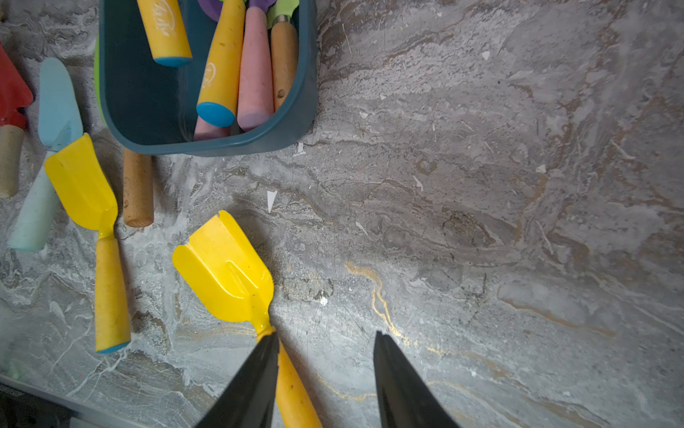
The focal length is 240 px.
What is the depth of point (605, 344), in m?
0.156
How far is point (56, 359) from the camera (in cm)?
27.8
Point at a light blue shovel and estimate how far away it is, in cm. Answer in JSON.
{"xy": [60, 125], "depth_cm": 27.2}
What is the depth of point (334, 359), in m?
0.200
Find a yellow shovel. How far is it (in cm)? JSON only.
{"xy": [72, 167], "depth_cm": 25.0}
